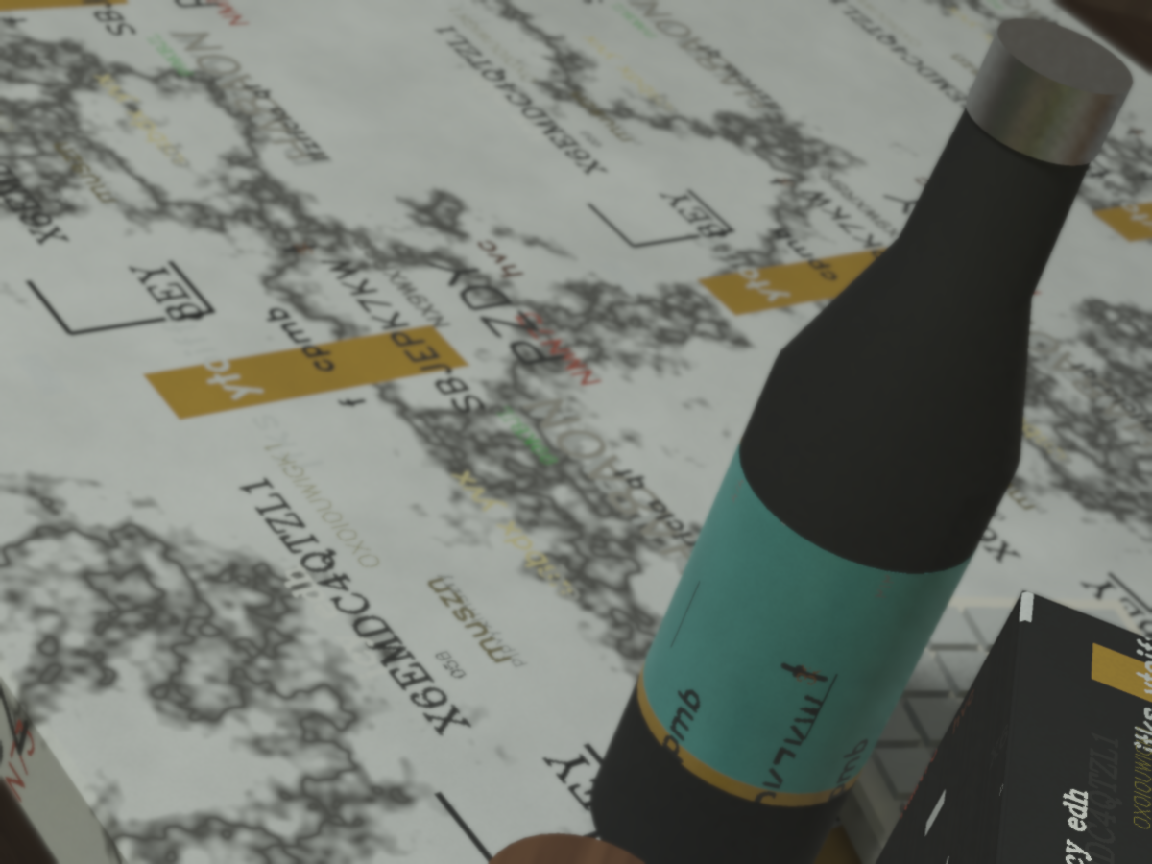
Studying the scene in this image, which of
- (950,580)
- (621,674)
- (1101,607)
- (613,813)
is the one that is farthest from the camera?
(1101,607)

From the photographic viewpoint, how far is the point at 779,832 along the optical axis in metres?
0.58

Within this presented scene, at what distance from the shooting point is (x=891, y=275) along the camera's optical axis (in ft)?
1.69

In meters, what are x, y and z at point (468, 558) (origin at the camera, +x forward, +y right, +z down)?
(0.678, -0.030, 0.036)

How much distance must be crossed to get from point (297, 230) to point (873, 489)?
32.1 cm

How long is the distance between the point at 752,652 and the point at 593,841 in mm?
58

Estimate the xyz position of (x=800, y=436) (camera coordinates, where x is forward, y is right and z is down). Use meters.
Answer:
(0.524, 0.049, 0.001)

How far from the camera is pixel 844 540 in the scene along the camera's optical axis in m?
0.53

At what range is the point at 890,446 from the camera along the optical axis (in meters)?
0.52

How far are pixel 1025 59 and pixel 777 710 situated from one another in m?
0.16

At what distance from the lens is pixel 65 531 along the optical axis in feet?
2.08

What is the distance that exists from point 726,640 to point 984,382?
0.292 feet

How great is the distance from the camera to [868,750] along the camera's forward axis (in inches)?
22.76

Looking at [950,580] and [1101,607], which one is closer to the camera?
[950,580]

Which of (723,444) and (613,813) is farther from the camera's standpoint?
(723,444)

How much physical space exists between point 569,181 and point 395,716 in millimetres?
305

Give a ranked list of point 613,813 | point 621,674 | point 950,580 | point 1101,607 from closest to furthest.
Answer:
1. point 950,580
2. point 613,813
3. point 621,674
4. point 1101,607

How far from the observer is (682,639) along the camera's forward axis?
1.863 ft

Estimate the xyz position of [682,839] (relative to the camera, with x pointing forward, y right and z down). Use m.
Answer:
(0.583, 0.026, 0.099)

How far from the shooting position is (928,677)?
0.67 meters

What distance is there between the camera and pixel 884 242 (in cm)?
90.7

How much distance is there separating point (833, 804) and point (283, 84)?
39.2 cm

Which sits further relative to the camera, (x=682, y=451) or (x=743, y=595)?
(x=682, y=451)
